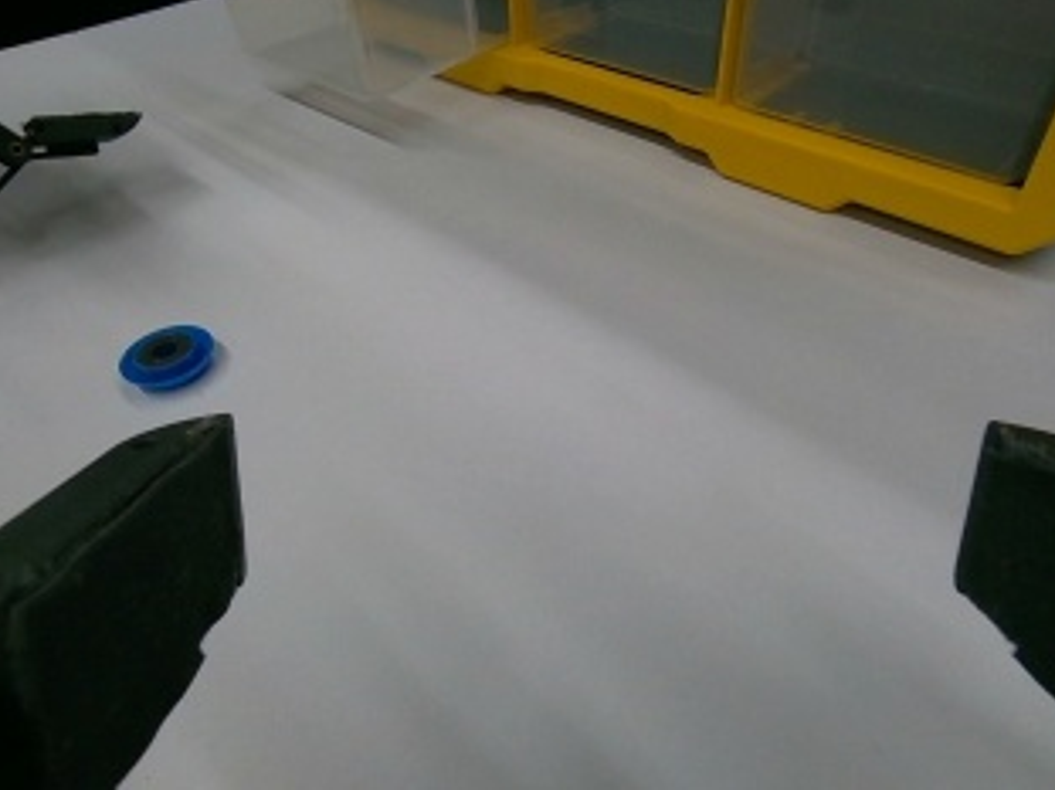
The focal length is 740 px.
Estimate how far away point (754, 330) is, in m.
0.240
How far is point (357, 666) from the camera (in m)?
0.164
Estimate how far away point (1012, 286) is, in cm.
24.8
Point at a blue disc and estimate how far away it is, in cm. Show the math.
Pixel: (167, 357)
Edge pixels: (124, 373), (214, 343)
Apparent size = √((214 − 124)² + (373 − 343)²) = 95 px
True size ≈ 2.8 cm
Depth = focal length × true size / apparent size = 740 × 2.8 / 95 = 21.8 cm
